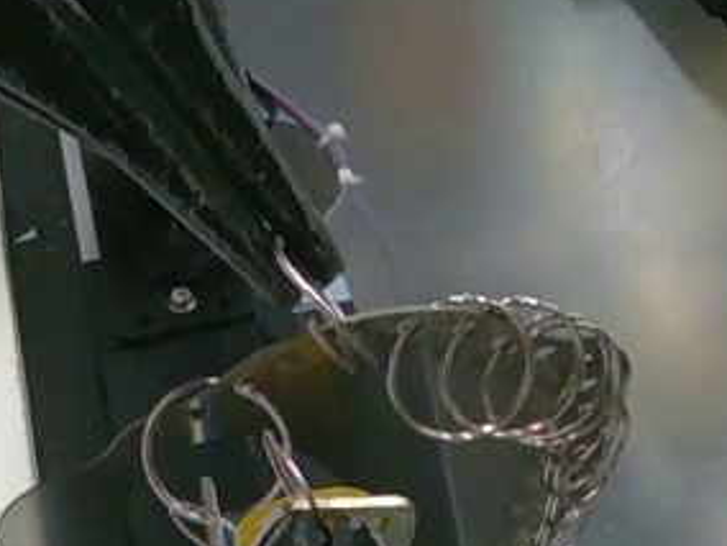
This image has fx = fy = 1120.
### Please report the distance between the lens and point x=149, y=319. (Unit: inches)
21.5 in.

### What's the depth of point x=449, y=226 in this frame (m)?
0.598 m.

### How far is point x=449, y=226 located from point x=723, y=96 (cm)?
19.9 cm.

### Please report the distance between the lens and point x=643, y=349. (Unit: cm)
54.8 cm.

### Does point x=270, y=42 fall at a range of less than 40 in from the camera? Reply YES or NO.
YES.

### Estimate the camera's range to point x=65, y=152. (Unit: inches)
24.8 in.

